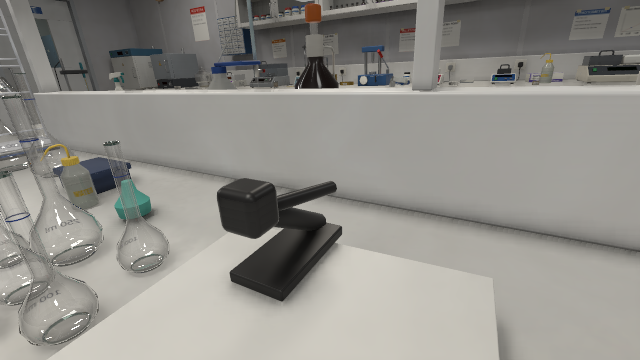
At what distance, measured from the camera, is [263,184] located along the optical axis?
0.761 ft

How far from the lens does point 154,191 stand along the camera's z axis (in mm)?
659

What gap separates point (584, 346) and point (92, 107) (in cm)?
118.8

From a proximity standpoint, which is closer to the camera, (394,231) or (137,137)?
(394,231)

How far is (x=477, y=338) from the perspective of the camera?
0.21m

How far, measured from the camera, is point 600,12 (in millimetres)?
2275

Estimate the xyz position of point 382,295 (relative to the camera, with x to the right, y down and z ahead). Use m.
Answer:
(0.053, 0.098, 0.252)

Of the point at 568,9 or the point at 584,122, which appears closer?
the point at 584,122

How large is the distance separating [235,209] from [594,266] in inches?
16.80

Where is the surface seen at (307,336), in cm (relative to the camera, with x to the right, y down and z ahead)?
(-0.9, 11.4, 21.7)

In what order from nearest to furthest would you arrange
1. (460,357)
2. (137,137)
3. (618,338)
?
(460,357)
(618,338)
(137,137)

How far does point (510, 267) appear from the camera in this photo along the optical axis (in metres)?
0.36

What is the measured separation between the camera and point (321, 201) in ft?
1.87

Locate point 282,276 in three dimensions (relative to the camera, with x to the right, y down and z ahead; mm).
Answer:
(-33, 85, 263)

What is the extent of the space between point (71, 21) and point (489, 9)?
5.29 metres

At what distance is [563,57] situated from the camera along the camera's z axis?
242.5 centimetres

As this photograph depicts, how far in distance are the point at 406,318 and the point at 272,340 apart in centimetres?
10.2

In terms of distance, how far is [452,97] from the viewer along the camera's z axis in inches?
16.63

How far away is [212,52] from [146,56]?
3.375 ft

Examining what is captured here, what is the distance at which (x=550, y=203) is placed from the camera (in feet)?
1.34

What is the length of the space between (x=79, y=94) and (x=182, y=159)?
1.517 ft

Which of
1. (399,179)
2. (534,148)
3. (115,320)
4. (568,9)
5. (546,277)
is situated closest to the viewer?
(115,320)

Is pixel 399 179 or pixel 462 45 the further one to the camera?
pixel 462 45
